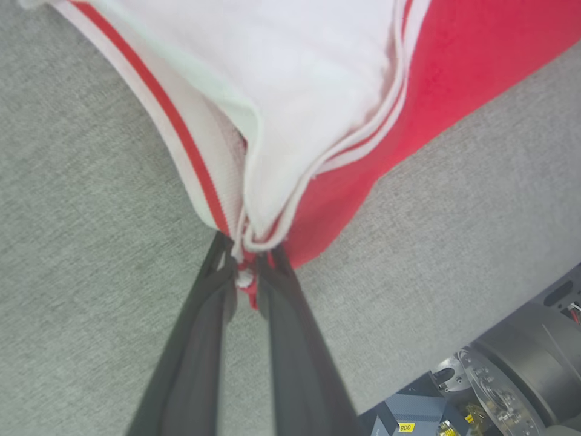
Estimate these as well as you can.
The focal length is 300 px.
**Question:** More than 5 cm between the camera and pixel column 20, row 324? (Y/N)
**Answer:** Y

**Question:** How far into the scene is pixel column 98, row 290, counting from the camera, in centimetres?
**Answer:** 11.8 cm

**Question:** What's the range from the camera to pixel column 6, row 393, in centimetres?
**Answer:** 12.1 cm

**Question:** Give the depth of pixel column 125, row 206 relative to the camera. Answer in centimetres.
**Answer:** 11.2 cm

